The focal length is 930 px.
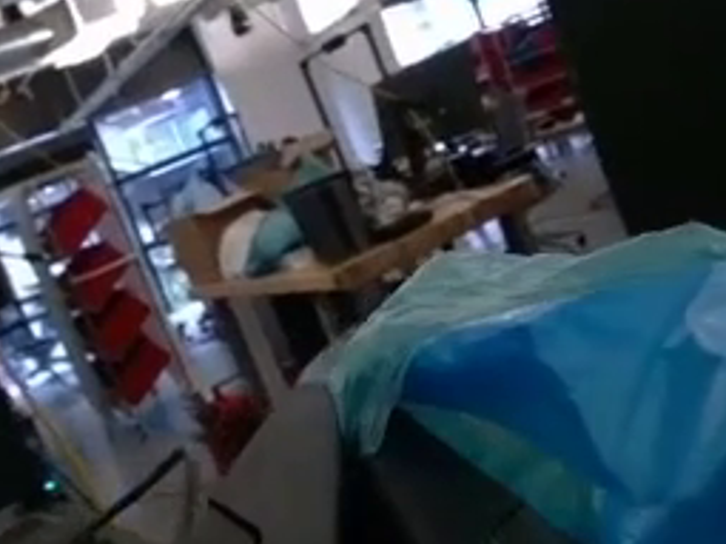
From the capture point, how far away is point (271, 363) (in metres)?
3.659

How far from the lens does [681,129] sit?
3055 mm

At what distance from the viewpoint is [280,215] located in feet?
9.830

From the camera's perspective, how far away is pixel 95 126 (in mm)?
5685

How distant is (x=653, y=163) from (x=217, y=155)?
300.2 cm

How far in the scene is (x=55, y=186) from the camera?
5553 mm

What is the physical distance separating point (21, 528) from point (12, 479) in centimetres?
11.5

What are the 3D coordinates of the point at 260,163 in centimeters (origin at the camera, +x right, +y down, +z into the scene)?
(-38.9, -40.0, 340.7)

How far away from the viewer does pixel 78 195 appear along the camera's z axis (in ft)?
18.082

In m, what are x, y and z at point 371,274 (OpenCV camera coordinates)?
(0.013, 0.008, 2.604)

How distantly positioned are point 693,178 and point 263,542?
3.206 m

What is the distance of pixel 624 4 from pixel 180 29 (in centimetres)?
316.3

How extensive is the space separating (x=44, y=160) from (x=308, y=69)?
70.96 inches

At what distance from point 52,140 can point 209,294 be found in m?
2.803

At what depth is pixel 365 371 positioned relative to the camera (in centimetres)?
10.0

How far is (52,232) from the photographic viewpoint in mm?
5469

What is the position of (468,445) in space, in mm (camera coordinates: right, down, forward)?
(10, 17, 94)

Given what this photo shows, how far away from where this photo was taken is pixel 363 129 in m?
5.322
